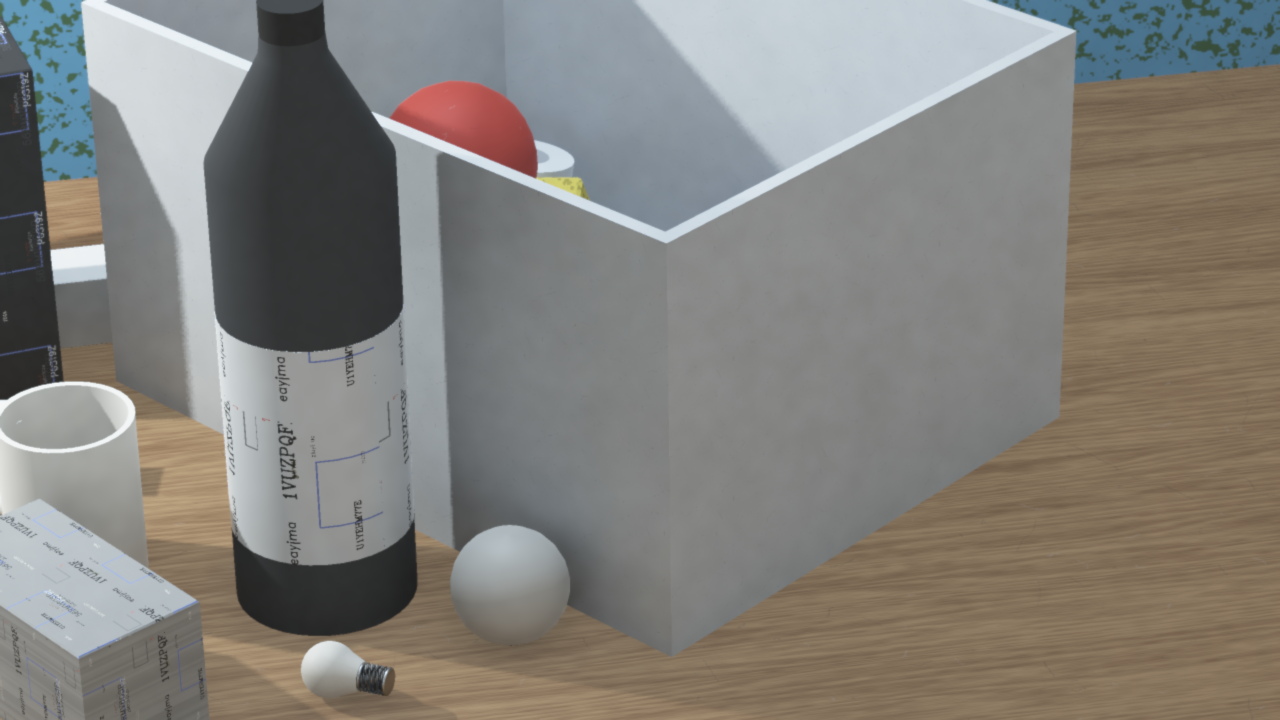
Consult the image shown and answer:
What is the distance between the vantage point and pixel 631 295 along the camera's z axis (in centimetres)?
175.7

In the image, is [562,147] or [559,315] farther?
[562,147]

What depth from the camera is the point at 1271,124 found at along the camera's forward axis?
232.5 cm

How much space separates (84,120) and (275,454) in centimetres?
78.2

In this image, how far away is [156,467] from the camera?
1994 millimetres

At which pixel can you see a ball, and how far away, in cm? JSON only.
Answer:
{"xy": [510, 585], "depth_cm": 181.0}

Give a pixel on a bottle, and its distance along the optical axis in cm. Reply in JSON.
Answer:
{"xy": [311, 339], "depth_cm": 177.6}

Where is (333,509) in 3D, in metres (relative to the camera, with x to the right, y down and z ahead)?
(-0.143, 0.070, 1.821)

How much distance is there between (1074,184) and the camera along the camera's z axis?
225.9cm

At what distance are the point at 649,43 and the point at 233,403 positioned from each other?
41.4cm

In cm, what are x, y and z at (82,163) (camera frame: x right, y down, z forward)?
(-36.6, -12.9, 255.4)

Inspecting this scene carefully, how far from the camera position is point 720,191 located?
83.80 inches

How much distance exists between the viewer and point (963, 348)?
193.6cm

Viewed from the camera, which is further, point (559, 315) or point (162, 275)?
point (162, 275)

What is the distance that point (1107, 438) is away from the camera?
2006 mm

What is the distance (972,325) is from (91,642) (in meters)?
0.480

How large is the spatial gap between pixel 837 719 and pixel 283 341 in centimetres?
30.7

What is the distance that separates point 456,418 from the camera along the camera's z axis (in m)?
1.880

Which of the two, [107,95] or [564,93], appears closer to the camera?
[107,95]
